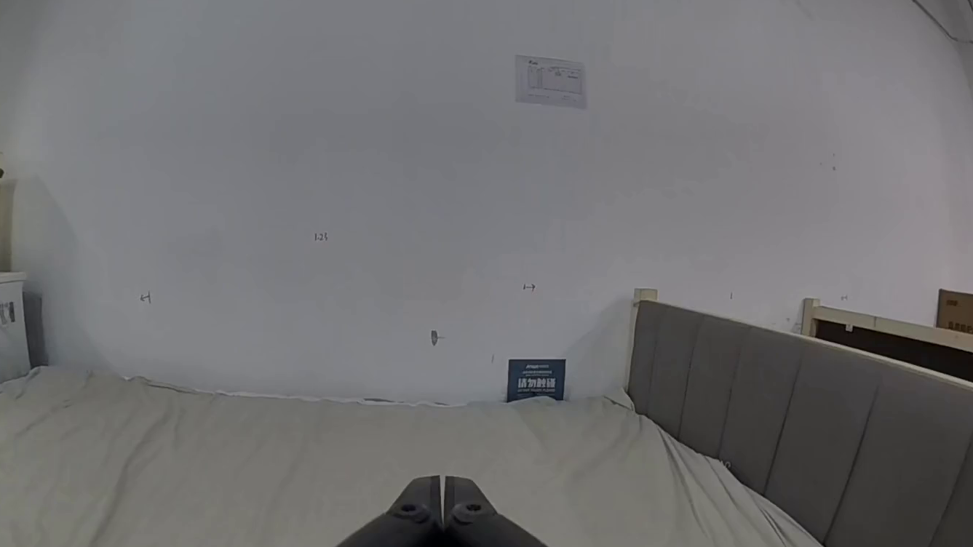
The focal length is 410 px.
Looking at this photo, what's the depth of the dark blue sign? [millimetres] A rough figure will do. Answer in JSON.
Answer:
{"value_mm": 1205}
